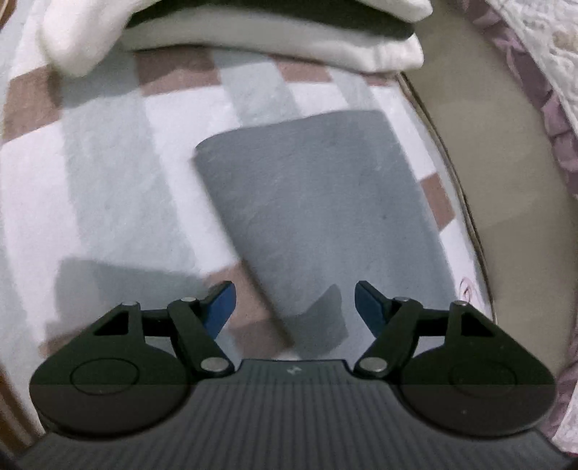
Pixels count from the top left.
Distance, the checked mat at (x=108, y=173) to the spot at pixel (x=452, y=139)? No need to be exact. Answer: Roughly 46 cm.
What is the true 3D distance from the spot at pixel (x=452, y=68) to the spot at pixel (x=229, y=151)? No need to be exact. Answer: Just about 39 cm.
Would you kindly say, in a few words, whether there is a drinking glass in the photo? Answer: No, there isn't one
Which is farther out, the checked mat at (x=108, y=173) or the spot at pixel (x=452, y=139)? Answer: It's the spot at pixel (x=452, y=139).
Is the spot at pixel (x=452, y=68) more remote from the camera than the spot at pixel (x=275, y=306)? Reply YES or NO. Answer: YES
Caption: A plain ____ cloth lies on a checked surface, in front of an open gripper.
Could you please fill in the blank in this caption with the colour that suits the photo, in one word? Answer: Grey
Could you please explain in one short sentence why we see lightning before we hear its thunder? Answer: Light travels much faster than sound.
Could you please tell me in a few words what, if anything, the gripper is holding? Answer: Nothing that can be seen
